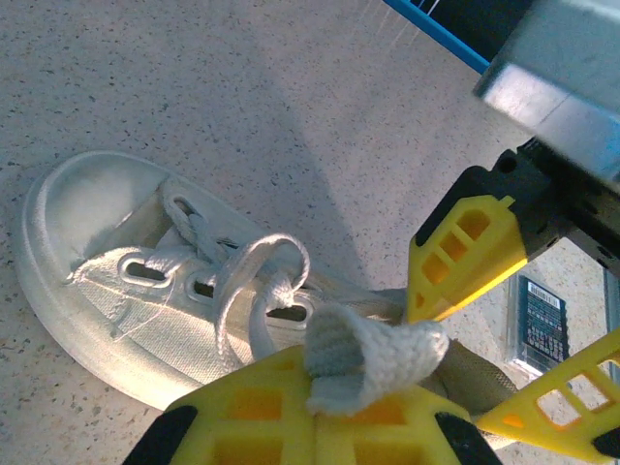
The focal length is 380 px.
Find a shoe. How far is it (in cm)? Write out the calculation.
Pixel: (142, 273)
Edge pixels: (137, 398), (238, 213)
Span in the image = √((238 − 137)² + (398 − 213)²) = 211 px
True span ≈ 9.7 cm
Depth = focal length × true span / span in the image = 380 × 9.7 / 211 = 17.5 cm
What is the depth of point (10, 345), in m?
0.170
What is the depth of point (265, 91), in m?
0.327
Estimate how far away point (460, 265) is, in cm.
13.9
